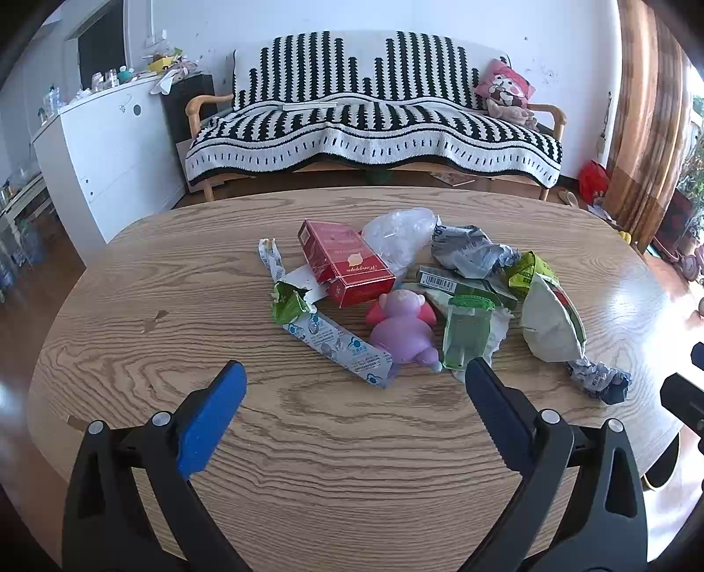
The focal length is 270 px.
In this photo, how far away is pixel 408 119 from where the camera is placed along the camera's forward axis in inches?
34.05

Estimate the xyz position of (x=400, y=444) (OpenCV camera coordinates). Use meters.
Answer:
(0.036, 0.122, 0.179)

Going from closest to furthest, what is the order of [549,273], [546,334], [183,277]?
[546,334]
[549,273]
[183,277]

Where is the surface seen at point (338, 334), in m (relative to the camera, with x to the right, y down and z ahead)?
(-0.012, 0.040, 0.215)

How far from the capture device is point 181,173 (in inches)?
56.41

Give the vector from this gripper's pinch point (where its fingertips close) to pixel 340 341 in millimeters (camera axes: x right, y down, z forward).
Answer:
(-10, 10, 84)

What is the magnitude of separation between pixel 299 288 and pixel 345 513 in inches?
7.41

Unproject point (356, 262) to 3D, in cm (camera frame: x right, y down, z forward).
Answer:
(0.3, -2.0, 24.3)

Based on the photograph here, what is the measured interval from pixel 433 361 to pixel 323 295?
110mm

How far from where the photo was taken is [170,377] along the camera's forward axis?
0.214 m

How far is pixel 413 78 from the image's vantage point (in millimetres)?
1109

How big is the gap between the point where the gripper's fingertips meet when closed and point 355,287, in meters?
0.098

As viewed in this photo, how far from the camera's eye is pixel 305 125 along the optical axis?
865 mm

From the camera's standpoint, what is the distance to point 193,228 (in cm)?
39.9

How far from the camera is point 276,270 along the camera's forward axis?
305 millimetres

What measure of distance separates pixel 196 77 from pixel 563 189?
272.8 cm

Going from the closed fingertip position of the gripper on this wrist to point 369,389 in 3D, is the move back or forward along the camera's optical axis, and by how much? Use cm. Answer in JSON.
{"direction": "forward", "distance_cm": 8.4}

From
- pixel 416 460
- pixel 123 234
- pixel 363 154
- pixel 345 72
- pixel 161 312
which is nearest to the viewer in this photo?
pixel 416 460

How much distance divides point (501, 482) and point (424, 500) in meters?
0.064

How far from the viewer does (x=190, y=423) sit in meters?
0.064

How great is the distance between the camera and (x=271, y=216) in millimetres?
407

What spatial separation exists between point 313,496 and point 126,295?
0.364 metres

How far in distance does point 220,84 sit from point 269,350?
185.2 centimetres

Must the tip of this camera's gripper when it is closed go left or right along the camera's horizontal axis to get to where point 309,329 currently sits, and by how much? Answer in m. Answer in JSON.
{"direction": "left", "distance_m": 0.038}

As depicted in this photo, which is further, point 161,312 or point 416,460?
point 161,312

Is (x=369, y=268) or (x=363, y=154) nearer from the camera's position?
(x=369, y=268)

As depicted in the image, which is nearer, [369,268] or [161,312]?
[369,268]
